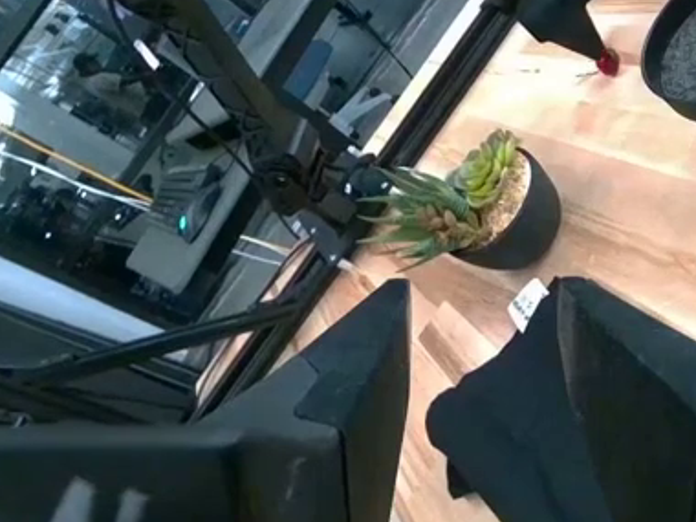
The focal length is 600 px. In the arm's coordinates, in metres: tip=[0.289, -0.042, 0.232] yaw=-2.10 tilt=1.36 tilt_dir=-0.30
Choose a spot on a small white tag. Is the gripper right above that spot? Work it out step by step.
Small white tag: pixel (532, 293)
Where the gripper would land: below the image
Offset right in the image: about -0.144 m
Offset up in the image: about 0.239 m
Image right, in the arm's axes = (cos(yaw), sin(yaw)) = (cos(-2.10), sin(-2.10)) = (-0.505, -0.863)
Image up, in the arm's axes = (-sin(yaw), cos(yaw)) = (0.863, -0.505)
Move = offset right * image right + offset up * image up = -0.144 * (-0.505, -0.863) + 0.239 * (0.863, -0.505) = (0.279, 0.004) m
Goal = tip + move = (0.289, -0.042) + (0.279, 0.004) = (0.568, -0.038) m
Length of the move = sqrt(0.279^2 + 0.004^2) = 0.279 m
Lined up (within 0.02 m)? 0.279 >= 0.02, so no
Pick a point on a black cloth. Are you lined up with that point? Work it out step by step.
Black cloth: pixel (500, 420)
Where the gripper would land: below the image
Offset right in the image: about -0.176 m
Offset up in the image: about 0.141 m
Image right, in the arm's axes = (cos(yaw), sin(yaw)) = (cos(-2.10), sin(-2.10)) = (-0.505, -0.863)
Image up, in the arm's axes = (-sin(yaw), cos(yaw)) = (0.863, -0.505)
Move = offset right * image right + offset up * image up = -0.176 * (-0.505, -0.863) + 0.141 * (0.863, -0.505) = (0.211, 0.081) m
Goal = tip + move = (0.289, -0.042) + (0.211, 0.081) = (0.500, 0.039) m
Length of the move = sqrt(0.211^2 + 0.081^2) = 0.226 m
Lined up (within 0.02 m)? 0.226 >= 0.02, so no
